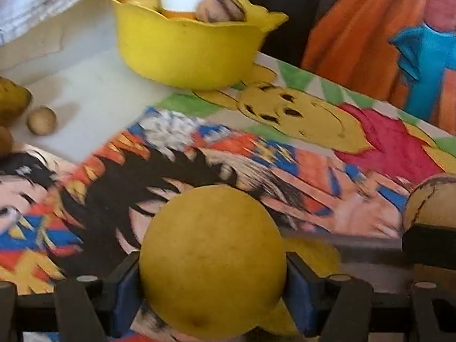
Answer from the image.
Give me the width of the yellow fruit, please. No need to be exact. 5 cm
